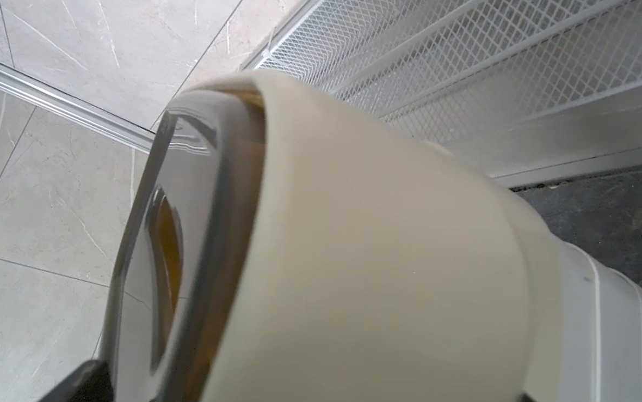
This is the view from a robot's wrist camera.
Camera-to-spot at [20, 384] range? A rough figure will do. Answer in a sentence.
In camera coordinates, the spot at [20, 384] has a depth of 59cm.
Say the depth of the spot at [56, 275]. A rough figure will do. Answer in a sentence.
From where the picture was taken, the spot at [56, 275] is about 64cm away.
How far is the spot at [56, 275] away from the spot at [128, 30]? A rough figure will do. Answer in a sentence.
In the real scene, the spot at [56, 275] and the spot at [128, 30] are separated by 45cm, point to point.
Please report the distance between the lens and the spot at [559, 204]. A rough figure will do. Tell me briefly.
The depth at the spot at [559, 204] is 53cm.
the depth at the spot at [128, 30]? A rough figure will do. Answer in a sentence.
Seen from the camera, the spot at [128, 30] lies at a depth of 45cm.
Which is farther from the spot the photo was taken from, the spot at [370, 17] or the spot at [129, 126]? Answer in a sentence.
Given the spot at [370, 17] and the spot at [129, 126], the farther one from the lens is the spot at [129, 126].
Along the viewing direction, how far away is the spot at [530, 401]? A rough figure will do. Answer in a sentence.
In this image, the depth of the spot at [530, 401] is roughly 8cm.
